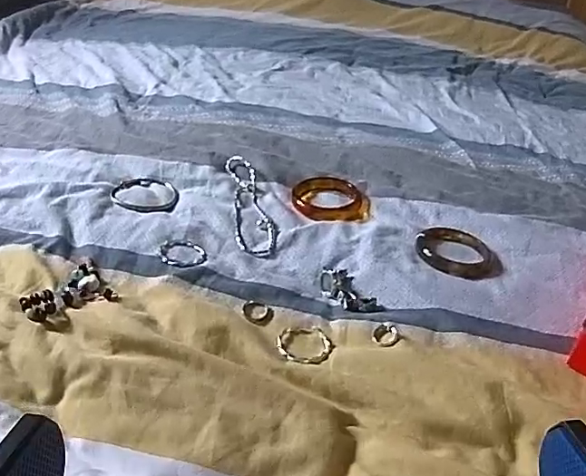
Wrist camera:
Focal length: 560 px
In this photo, does point (x=118, y=354) lie less than 90 cm from the point the shot was taken from? Answer: yep
How far off is point (x=395, y=34) from point (x=361, y=344)? Answer: 119.5 cm
Point (x=161, y=97) to point (x=286, y=336), how far? Answer: 55.4 cm
Estimate how far from the lens point (x=161, y=97) is. Answer: 83.7 cm
